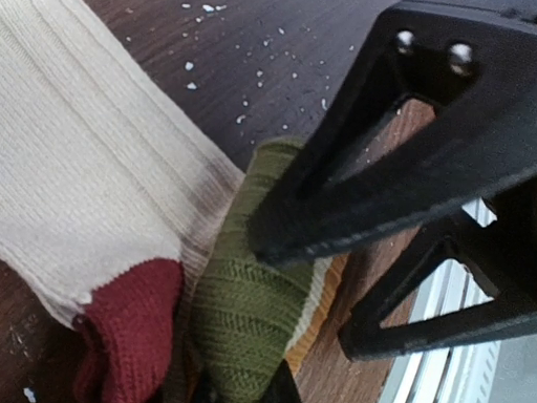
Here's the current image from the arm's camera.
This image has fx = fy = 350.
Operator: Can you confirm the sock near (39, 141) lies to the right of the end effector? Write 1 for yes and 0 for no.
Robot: 0
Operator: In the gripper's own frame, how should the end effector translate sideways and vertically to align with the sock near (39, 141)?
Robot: left: 6.0 cm, up: 6.3 cm
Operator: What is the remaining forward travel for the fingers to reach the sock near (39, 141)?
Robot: 2.4 cm
